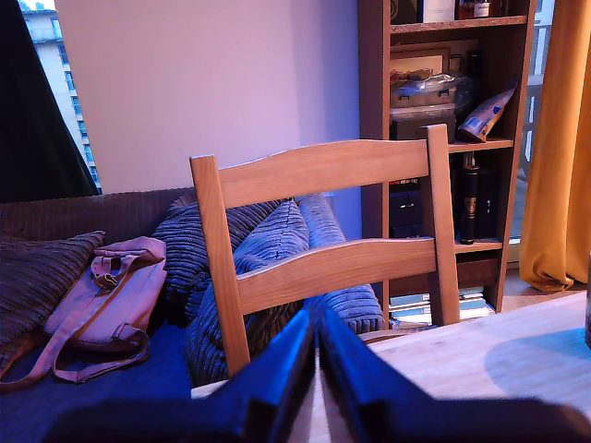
| the pink bag seen at (112, 294) distance from lens (metres) | 0.770 |
| distance the pink bag seen at (112, 294) to pixel (217, 229) (metres) | 0.434 |
| distance from camera to pixel (382, 31) (metres) | 1.096 |
